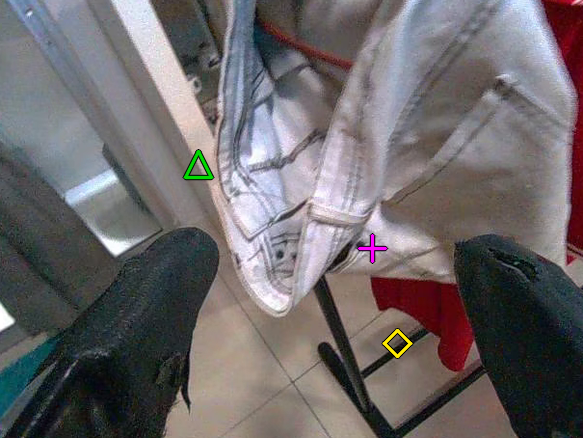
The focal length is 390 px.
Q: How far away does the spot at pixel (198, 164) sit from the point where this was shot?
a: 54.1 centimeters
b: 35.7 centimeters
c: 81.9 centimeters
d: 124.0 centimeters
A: c
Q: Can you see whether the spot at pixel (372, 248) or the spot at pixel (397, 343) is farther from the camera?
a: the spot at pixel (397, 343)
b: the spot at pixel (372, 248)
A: a
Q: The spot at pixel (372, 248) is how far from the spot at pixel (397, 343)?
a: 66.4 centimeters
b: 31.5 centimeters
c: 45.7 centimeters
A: a
